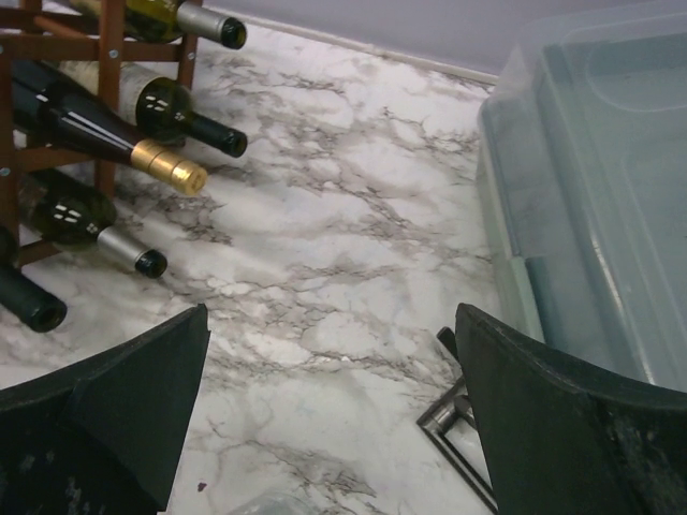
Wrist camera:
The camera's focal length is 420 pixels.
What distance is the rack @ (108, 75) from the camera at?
42.5cm
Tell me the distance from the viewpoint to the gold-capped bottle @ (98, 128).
38.1cm
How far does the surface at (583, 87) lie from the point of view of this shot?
27.6cm
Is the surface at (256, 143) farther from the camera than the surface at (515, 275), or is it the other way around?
The surface at (256, 143)
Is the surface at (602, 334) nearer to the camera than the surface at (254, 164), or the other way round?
The surface at (602, 334)
